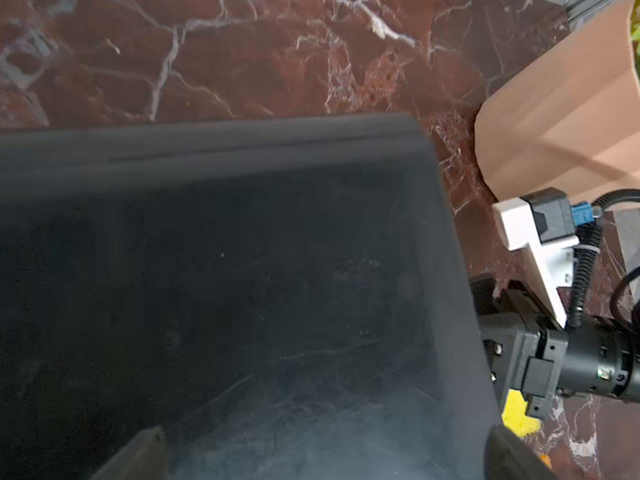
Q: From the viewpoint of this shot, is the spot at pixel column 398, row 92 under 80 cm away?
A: yes
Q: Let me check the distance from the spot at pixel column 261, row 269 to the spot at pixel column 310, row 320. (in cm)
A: A string stretched from the spot at pixel column 261, row 269 to the spot at pixel column 310, row 320 would measure 2.4 cm.
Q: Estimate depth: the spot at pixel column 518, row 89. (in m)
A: From the lens, the spot at pixel column 518, row 89 is about 0.423 m away.
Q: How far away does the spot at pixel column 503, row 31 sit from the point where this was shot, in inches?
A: The z-distance from the camera to the spot at pixel column 503, row 31 is 21.8 in.
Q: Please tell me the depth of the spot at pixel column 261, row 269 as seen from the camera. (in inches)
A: The spot at pixel column 261, row 269 sits 5.2 in from the camera.
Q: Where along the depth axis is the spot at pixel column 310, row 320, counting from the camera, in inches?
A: The depth of the spot at pixel column 310, row 320 is 5.4 in.
